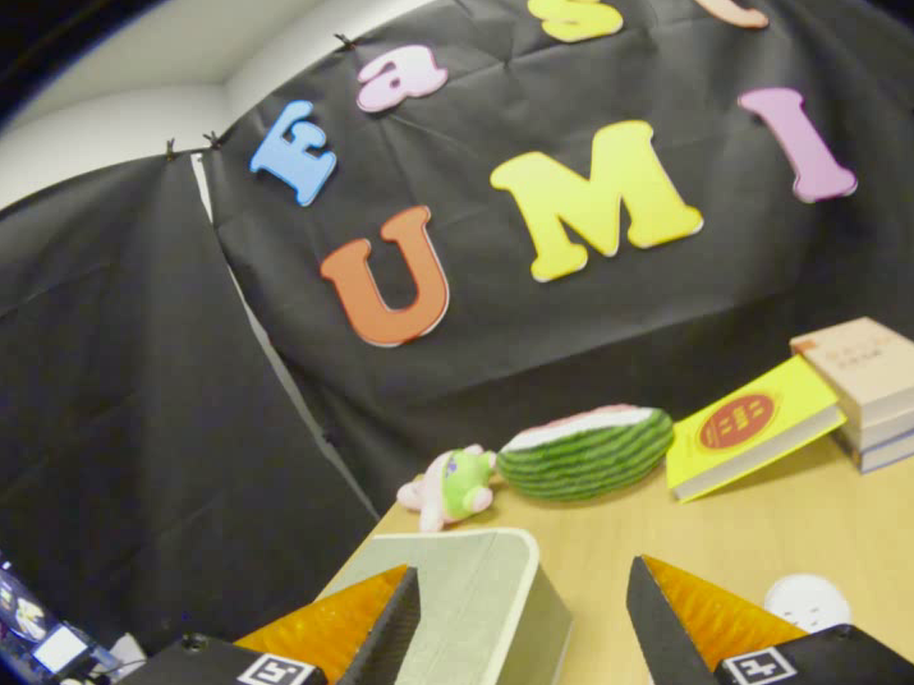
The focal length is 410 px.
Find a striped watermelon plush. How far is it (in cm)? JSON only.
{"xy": [586, 455], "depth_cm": 58.5}
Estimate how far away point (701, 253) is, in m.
0.674
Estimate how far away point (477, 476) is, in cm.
71.2
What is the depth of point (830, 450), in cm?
48.8
